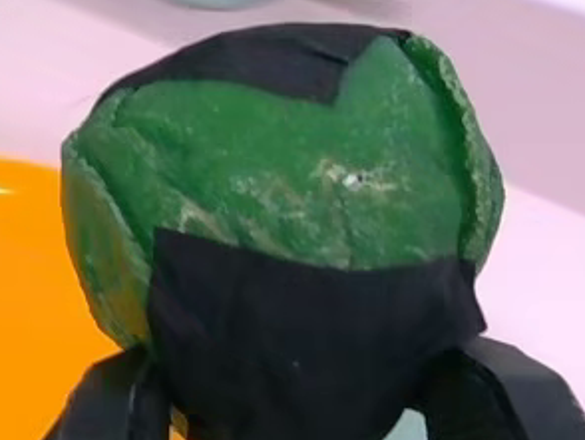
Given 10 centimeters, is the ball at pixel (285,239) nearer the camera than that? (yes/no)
Yes.
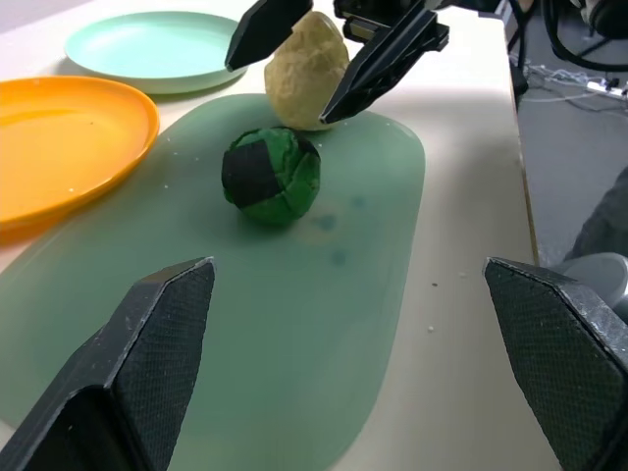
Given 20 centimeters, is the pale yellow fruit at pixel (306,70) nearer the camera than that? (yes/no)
No.
